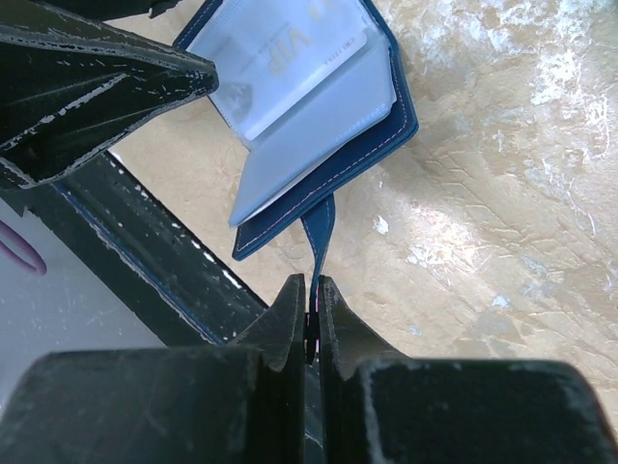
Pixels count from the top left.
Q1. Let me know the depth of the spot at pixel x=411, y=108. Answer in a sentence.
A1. The range from the camera to the spot at pixel x=411, y=108 is 13.2cm.

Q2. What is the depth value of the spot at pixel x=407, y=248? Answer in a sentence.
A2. The photo places the spot at pixel x=407, y=248 at a depth of 21.7cm.

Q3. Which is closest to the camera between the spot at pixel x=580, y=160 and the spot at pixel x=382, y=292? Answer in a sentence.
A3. Between the spot at pixel x=580, y=160 and the spot at pixel x=382, y=292, the one closer to the camera is the spot at pixel x=580, y=160.

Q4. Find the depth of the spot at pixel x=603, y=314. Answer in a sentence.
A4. The spot at pixel x=603, y=314 lies at roughly 18.8cm from the camera.

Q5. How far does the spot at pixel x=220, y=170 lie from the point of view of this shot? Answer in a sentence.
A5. The estimated depth of the spot at pixel x=220, y=170 from the camera is 24.7cm.

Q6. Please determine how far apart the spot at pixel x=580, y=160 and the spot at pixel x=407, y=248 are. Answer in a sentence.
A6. The distance from the spot at pixel x=580, y=160 to the spot at pixel x=407, y=248 is 9.2cm.

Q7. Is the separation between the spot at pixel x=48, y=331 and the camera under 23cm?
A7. No

